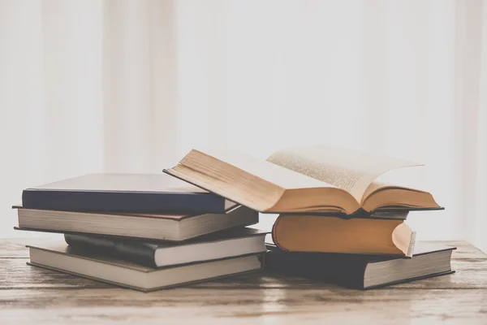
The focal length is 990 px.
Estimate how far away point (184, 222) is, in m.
1.026
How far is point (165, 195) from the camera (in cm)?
104.3
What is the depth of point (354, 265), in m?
1.028
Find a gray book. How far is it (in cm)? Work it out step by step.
Location: (174, 250)
Opposite edges: (71, 245), (264, 245)
Span in pixels = 264 - 71 = 193 px
Actual span ≈ 20.6 cm
Depth = focal length · actual span / span in pixels = 990 · 20.6 / 193 = 105.7 cm
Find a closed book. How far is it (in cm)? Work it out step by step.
Location: (135, 223)
Opposite edges: (19, 222), (256, 222)
Span in pixels = 256 - 19 = 237 px
Actual span ≈ 25.4 cm
Depth = focal length · actual span / span in pixels = 990 · 25.4 / 237 = 106.1 cm
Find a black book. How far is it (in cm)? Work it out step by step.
Location: (124, 196)
Opposite edges: (22, 192), (234, 204)
Span in pixels = √((234 - 22)² + (204 - 192)²) = 212 px
Actual span ≈ 23.0 cm
Depth = focal length · actual span / span in pixels = 990 · 23.0 / 212 = 107.4 cm
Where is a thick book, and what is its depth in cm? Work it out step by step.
Location: (303, 179)
Opposite edges: (164, 170), (432, 197)
Span in pixels = √((432 - 164)² + (197 - 170)²) = 269 px
Actual span ≈ 28.3 cm
Depth = focal length · actual span / span in pixels = 990 · 28.3 / 269 = 104.2 cm
